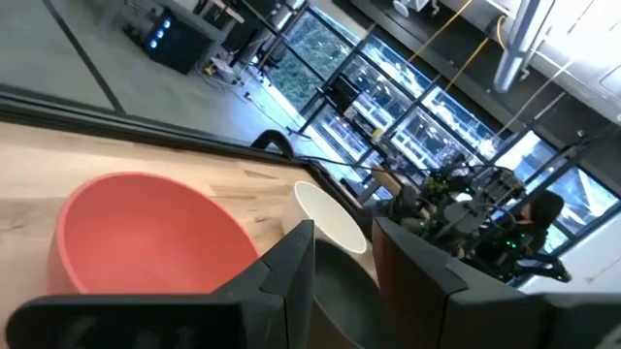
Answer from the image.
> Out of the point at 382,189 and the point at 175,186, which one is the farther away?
The point at 382,189.
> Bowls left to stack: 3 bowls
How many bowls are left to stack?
3 bowls
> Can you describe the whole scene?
A gripper's dark fingers are in the foreground, over a wooden tabletop with red, white and black bowl-like containers. Behind the table is a large room with a grey floor, robotic equipment and tall windows. The view is tilted, so the room appears at a slant.
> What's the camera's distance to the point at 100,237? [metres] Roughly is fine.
0.2 m.
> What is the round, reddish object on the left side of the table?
It is a red bowl.
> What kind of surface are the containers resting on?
They are on a light wooden tabletop.
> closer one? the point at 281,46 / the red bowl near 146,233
The red bowl near 146,233.
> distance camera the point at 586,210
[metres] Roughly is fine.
3.3 m.
